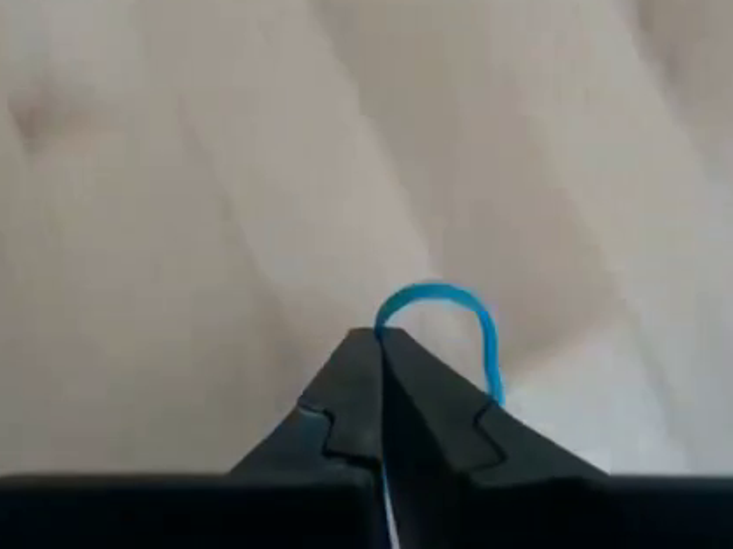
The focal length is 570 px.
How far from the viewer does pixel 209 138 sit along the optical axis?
0.531ft

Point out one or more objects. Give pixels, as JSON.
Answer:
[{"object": "thin blue-grey rubber band", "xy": [445, 305]}]

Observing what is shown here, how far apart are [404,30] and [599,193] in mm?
76

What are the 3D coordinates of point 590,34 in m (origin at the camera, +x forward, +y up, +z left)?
(0.179, 0.075, -0.069)

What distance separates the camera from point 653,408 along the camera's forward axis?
169 mm

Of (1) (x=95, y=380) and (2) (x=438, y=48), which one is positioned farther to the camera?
(2) (x=438, y=48)

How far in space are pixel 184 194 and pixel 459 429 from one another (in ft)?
0.387

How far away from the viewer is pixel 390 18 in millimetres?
172

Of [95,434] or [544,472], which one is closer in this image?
[544,472]

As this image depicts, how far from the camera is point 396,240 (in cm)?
16.5

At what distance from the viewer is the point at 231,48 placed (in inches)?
6.50

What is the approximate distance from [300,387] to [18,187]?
9.8 centimetres

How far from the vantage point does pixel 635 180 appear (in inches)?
6.92

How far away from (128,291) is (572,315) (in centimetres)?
12.7

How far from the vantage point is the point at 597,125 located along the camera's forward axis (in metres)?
0.176

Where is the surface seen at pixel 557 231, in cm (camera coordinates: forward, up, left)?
(17.1, 1.3, -5.6)

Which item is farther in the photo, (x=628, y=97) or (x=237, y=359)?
(x=628, y=97)

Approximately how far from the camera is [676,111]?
180 millimetres
